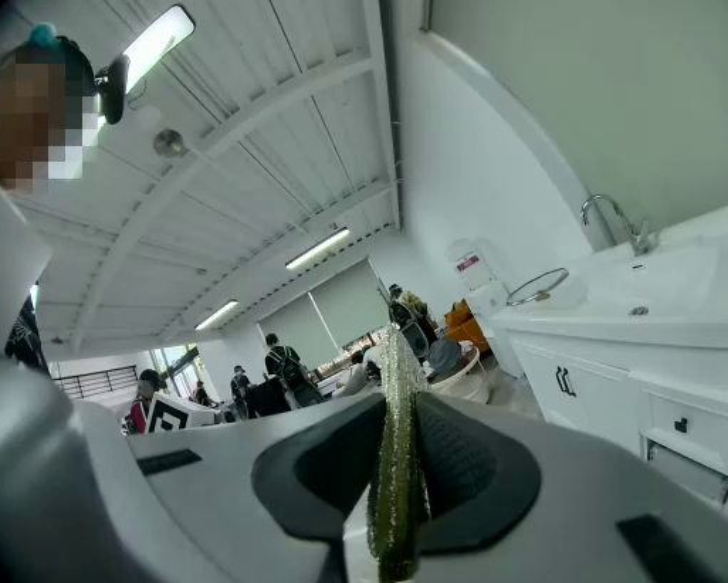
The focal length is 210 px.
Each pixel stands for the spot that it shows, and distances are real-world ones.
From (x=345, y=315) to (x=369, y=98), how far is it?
4.31 meters

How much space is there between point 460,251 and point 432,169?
891 millimetres

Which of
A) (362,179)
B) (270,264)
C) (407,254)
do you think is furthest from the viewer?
(407,254)

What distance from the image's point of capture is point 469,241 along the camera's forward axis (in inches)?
68.83

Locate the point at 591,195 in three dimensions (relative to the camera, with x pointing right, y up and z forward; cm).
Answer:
(103.8, 46.4, 60.6)

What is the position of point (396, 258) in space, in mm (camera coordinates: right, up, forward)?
(753, 767, 4918)

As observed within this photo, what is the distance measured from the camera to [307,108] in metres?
1.61

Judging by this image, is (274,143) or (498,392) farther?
(274,143)

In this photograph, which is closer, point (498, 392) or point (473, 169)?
point (473, 169)

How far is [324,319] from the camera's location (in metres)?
5.29

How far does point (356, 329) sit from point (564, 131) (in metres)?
4.96

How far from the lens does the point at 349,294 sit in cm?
519.8

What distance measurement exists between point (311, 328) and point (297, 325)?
39.1 cm

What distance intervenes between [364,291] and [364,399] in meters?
5.04

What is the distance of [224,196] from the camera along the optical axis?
2.15m

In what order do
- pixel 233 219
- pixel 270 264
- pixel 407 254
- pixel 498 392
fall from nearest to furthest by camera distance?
pixel 498 392 → pixel 233 219 → pixel 270 264 → pixel 407 254

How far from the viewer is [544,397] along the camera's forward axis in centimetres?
74.3

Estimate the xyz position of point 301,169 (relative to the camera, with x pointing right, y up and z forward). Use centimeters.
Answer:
(-77.1, 142.1, 232.9)

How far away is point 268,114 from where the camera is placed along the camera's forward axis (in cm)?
131.3

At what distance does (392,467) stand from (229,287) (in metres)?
4.31

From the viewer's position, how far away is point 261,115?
4.256 feet

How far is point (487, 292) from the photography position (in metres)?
1.61

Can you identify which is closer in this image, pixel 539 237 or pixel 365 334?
pixel 539 237
